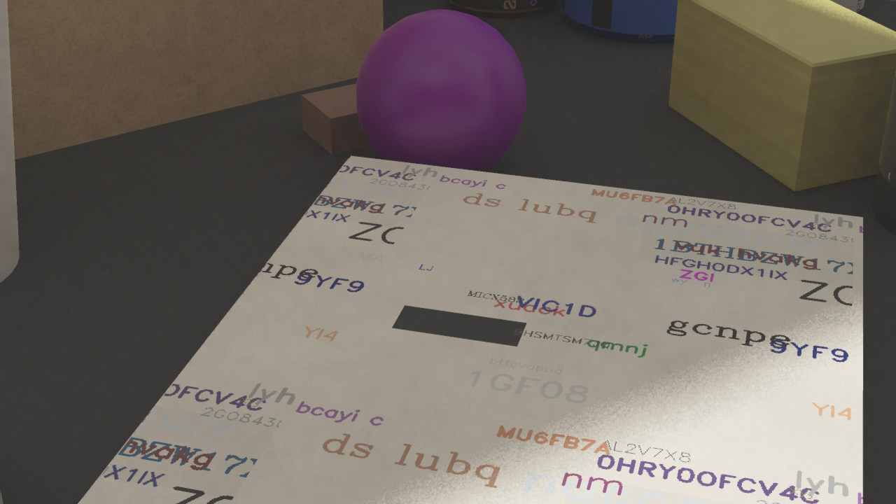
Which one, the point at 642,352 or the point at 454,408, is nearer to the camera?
the point at 454,408

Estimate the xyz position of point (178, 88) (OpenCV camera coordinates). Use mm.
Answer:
(-99, -60, 500)

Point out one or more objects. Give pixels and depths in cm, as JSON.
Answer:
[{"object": "ball", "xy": [441, 92], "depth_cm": 42.5}]

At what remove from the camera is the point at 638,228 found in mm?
389

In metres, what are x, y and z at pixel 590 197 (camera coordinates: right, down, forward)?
(0.042, -0.016, 0.406)

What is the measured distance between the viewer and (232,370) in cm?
32.5

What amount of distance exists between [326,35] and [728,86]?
0.156 m

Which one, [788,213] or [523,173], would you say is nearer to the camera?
[788,213]

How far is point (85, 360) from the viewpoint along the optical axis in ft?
1.197

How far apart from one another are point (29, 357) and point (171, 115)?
158mm

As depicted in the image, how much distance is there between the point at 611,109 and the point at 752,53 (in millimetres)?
70

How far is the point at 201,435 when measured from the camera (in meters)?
0.302

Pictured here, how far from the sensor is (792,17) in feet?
1.545

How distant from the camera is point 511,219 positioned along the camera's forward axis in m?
0.393

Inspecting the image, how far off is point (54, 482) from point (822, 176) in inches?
10.59

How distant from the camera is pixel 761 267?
370 mm

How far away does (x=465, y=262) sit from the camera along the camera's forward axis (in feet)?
1.217

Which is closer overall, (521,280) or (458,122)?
(521,280)
